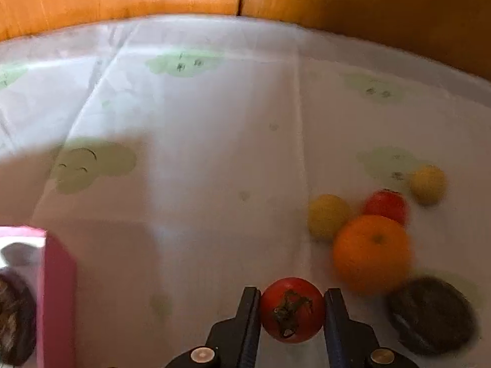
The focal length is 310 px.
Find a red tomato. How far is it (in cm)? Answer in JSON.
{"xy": [291, 305], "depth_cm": 10.7}
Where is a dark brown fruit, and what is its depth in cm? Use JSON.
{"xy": [433, 319], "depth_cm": 12.7}
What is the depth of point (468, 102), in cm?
29.5
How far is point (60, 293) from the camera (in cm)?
10.4
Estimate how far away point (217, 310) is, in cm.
13.5
